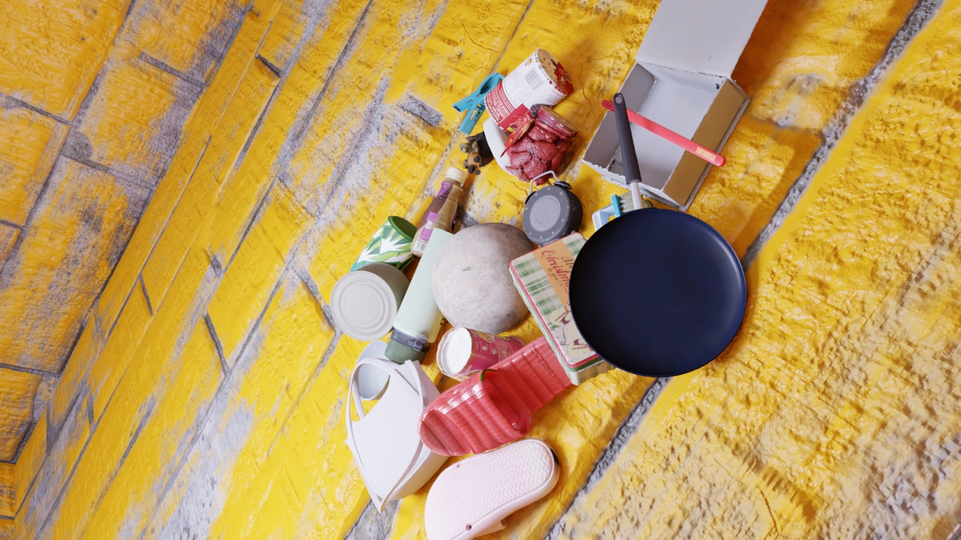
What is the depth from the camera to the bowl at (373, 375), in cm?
119.9
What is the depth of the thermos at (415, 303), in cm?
113.4
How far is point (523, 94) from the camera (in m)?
1.070
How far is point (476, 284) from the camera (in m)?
0.984
